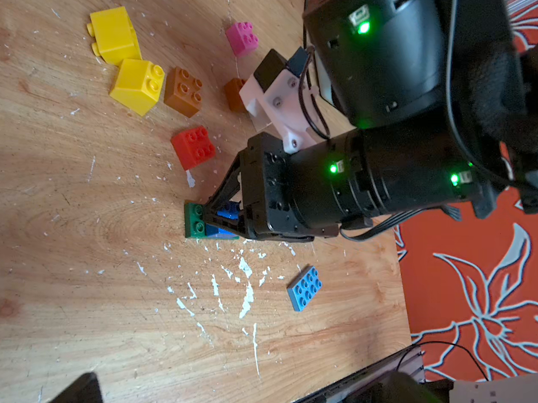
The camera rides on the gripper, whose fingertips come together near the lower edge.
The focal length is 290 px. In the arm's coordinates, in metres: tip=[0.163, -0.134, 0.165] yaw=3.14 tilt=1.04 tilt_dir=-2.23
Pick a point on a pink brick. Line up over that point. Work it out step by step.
Pink brick: at (241, 38)
Going straight down, the gripper lands at: (83, 348)
Offset right in the picture ≈ 0.134 m
Offset up in the picture ≈ 0.339 m
Picture right, in the arm's axes = (cos(yaw), sin(yaw)) = (cos(3.14), sin(3.14)) = (-1.000, 0.002)
Picture up, in the arm's axes = (-sin(yaw), cos(yaw)) = (-0.002, -1.000)
Move = offset right × picture right + offset up × picture up = 0.134 × (-1.000, 0.002) + 0.339 × (-0.002, -1.000) = (-0.135, -0.339) m
New position = tip + move = (0.163, -0.134) + (-0.135, -0.339) = (0.028, -0.473) m
Length of the move = √((-0.135)² + (-0.339)²) = 0.365 m
Lined up before the move (within 0.02 m)? 0.365 ≥ 0.02, so no
